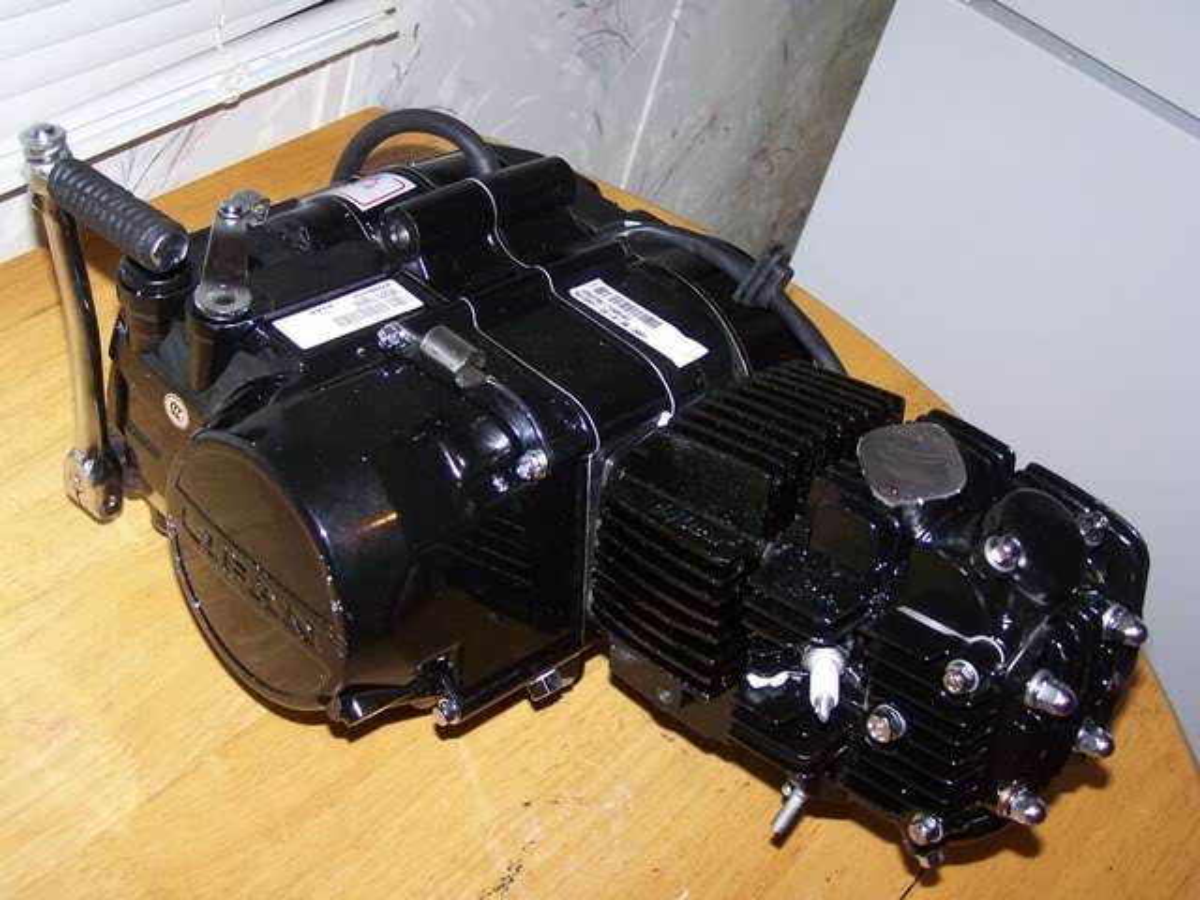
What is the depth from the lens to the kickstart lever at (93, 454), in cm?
75.6
